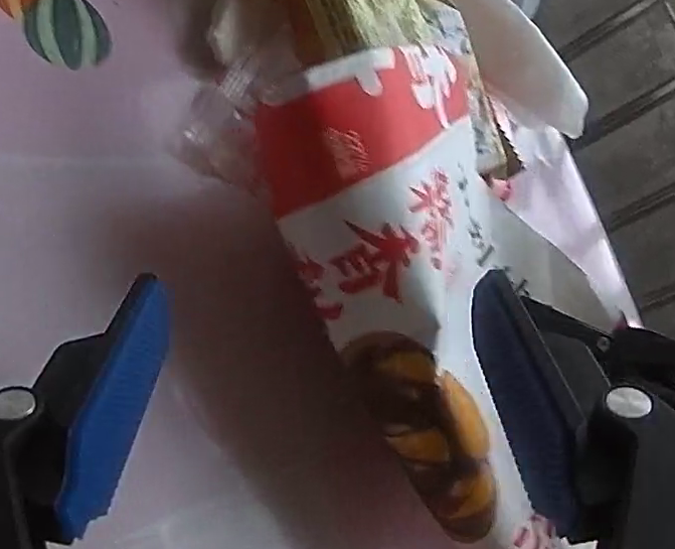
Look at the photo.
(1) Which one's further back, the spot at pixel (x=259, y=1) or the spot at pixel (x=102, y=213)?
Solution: spot at pixel (x=259, y=1)
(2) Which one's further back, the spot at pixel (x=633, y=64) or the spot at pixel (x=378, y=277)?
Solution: spot at pixel (x=633, y=64)
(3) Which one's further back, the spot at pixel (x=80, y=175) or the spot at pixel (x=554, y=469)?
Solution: spot at pixel (x=80, y=175)
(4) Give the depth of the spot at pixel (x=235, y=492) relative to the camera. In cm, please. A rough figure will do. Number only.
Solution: 16
